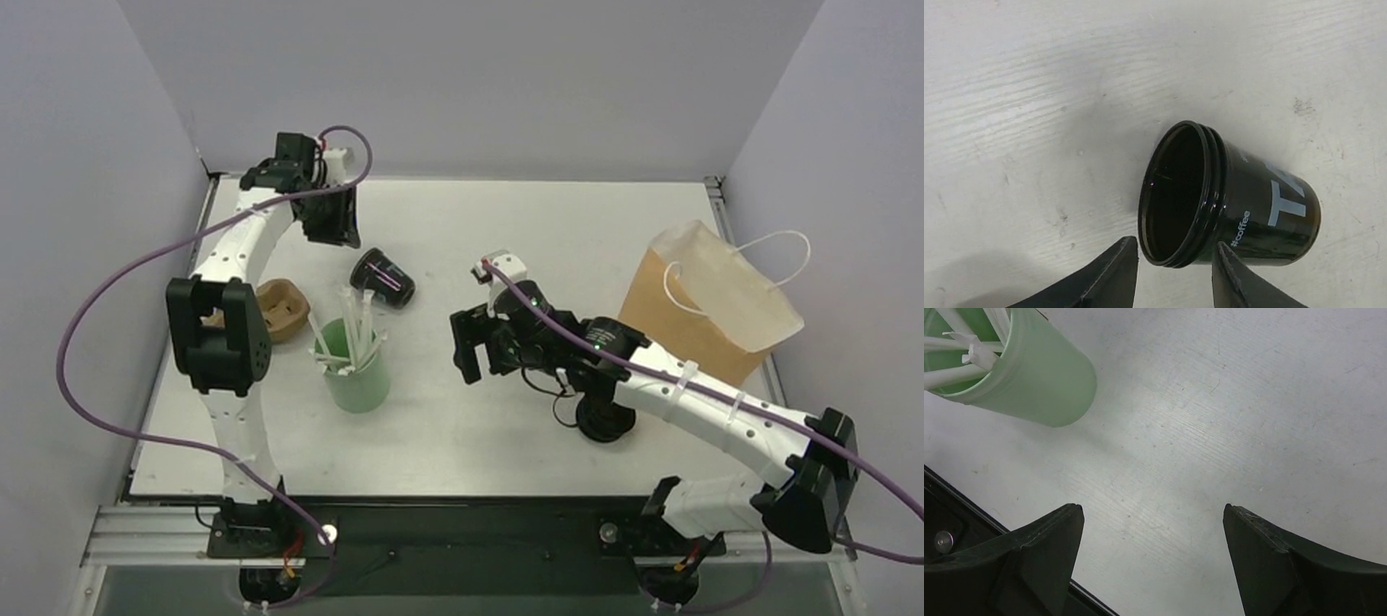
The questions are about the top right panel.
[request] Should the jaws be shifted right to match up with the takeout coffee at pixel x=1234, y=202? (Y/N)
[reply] Y
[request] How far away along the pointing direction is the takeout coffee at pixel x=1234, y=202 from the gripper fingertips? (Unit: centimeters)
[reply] 3.9 cm from the fingertips.
